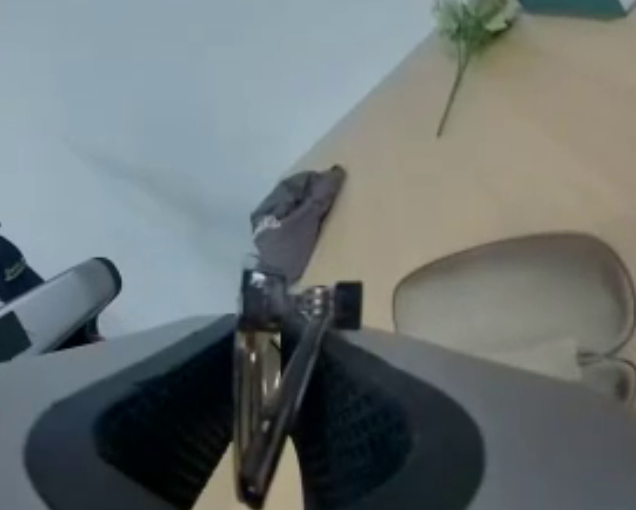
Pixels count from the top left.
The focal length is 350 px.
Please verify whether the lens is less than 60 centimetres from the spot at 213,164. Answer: No
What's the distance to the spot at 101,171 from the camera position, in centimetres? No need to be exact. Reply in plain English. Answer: In this image, the depth of the spot at 101,171 is roughly 132 centimetres.
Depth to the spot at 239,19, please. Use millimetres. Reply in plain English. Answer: From where the picture was taken, the spot at 239,19 is about 902 millimetres away.
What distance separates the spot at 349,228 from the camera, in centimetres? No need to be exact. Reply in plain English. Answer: From the viewpoint of this photo, the spot at 349,228 is 59 centimetres away.
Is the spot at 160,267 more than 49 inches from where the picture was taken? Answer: Yes
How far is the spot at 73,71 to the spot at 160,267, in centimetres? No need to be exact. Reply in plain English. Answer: The spot at 73,71 and the spot at 160,267 are 98 centimetres apart.
